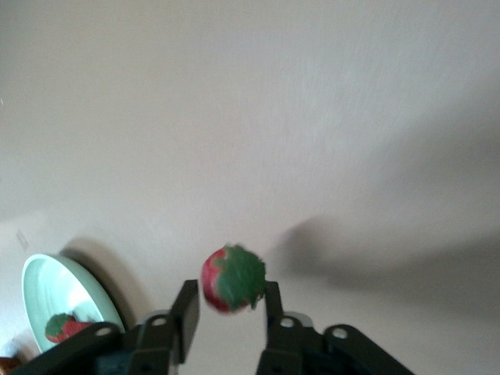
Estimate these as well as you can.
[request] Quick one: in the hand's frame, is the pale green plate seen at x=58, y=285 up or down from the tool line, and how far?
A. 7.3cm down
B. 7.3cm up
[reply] A.
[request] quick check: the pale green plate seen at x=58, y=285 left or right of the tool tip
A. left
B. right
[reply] A.
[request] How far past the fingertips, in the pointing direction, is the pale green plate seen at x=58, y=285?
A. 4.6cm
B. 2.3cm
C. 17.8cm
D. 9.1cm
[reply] C.
